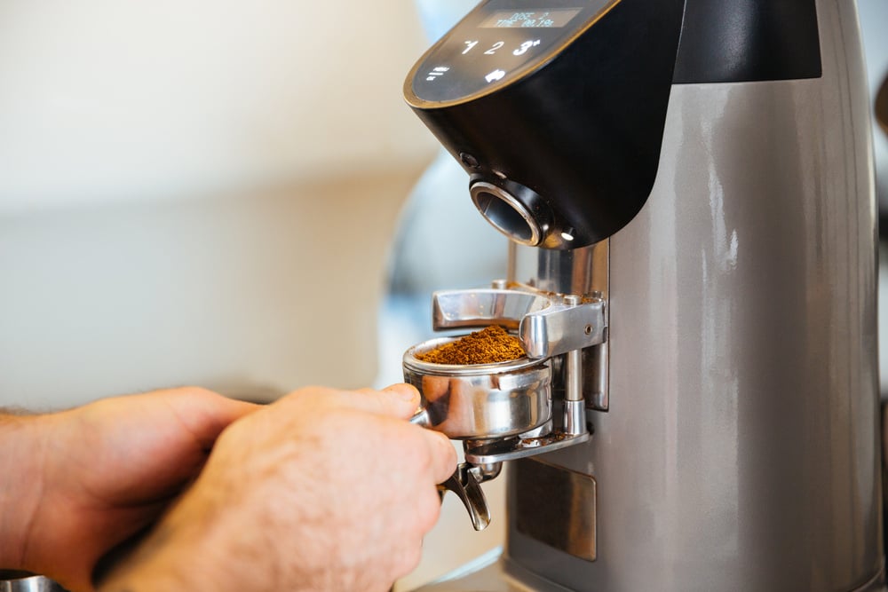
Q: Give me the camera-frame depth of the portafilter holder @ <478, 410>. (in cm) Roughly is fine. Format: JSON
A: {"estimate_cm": 63}
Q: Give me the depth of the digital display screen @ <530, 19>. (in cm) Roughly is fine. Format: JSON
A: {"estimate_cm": 64}
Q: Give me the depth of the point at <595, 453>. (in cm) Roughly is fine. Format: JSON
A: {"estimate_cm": 70}
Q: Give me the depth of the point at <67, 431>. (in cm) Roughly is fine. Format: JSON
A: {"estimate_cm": 67}
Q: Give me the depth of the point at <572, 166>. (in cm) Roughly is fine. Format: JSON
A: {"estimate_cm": 63}
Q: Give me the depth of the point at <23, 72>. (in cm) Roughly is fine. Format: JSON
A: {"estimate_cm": 93}
